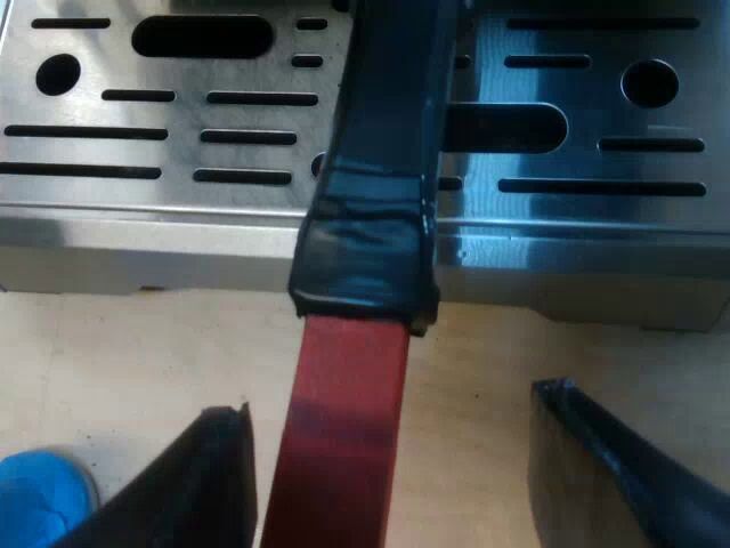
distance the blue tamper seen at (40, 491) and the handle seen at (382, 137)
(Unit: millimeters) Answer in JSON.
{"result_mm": 211}
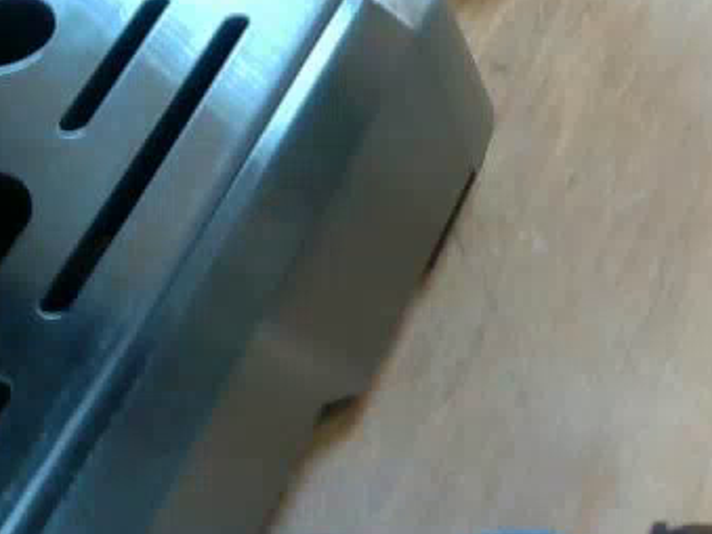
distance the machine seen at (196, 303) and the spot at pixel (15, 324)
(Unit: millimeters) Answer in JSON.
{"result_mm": 27}
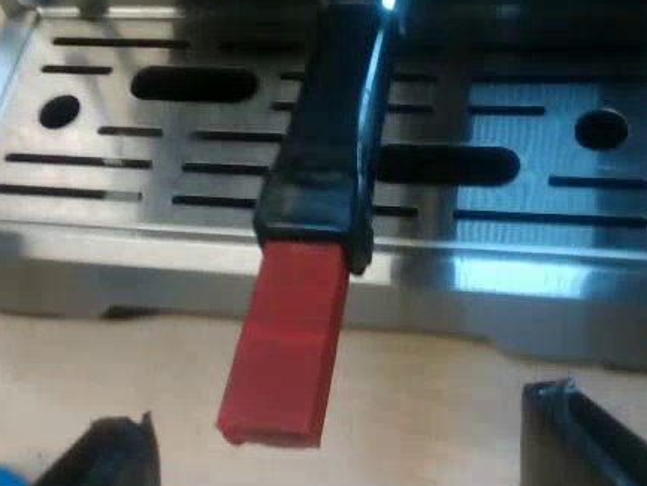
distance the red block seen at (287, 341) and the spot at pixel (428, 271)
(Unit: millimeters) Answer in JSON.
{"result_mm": 129}
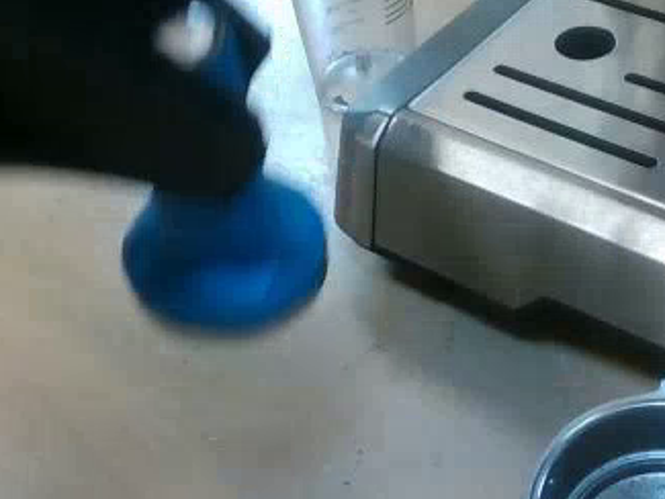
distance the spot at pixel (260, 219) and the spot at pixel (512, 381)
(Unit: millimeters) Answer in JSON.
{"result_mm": 117}
